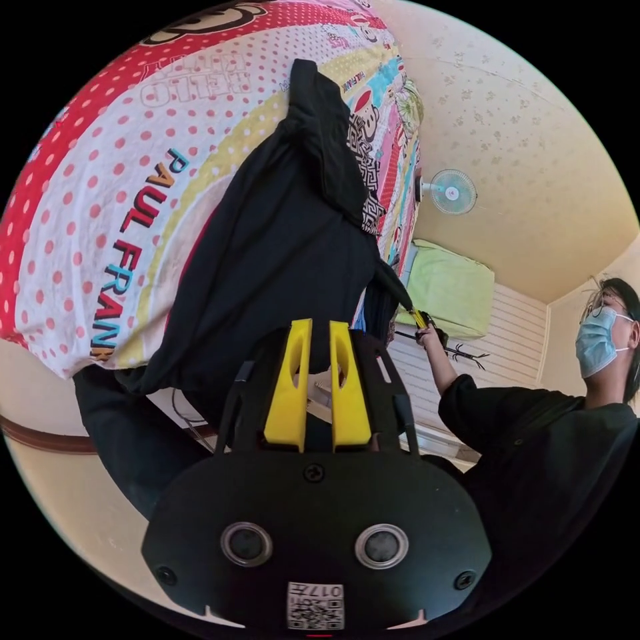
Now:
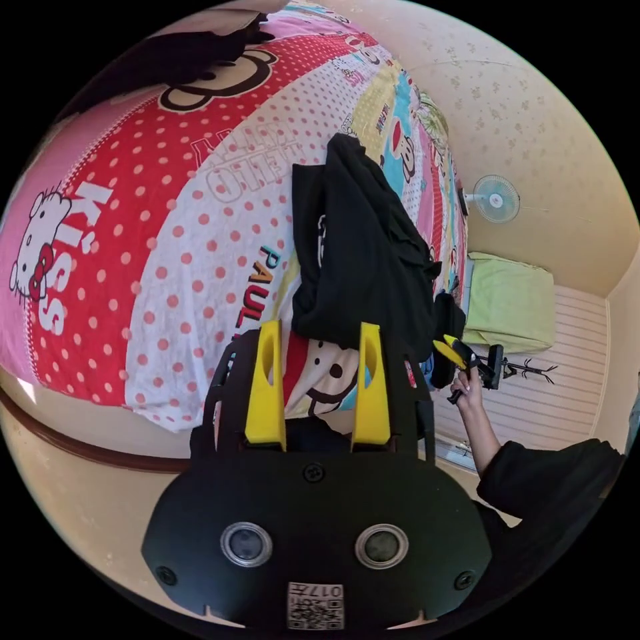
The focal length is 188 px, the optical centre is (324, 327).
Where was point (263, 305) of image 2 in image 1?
[157, 210]
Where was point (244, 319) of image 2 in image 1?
[131, 223]
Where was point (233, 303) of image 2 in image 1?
[122, 202]
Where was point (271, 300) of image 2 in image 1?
[168, 206]
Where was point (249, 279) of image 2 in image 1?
[147, 180]
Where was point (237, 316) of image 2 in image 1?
[124, 218]
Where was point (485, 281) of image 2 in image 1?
[426, 268]
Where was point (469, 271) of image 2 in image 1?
[411, 256]
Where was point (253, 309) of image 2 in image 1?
[144, 212]
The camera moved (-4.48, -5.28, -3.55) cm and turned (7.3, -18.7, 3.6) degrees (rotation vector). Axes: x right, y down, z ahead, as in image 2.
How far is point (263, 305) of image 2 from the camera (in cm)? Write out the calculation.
Same point in image 1: (157, 210)
Lens distortion: too large to triangulate
Depth ~ 19.2 cm
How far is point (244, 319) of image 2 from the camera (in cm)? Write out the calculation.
Same point in image 1: (131, 223)
Lens distortion: too large to triangulate
Depth ~ 17.9 cm
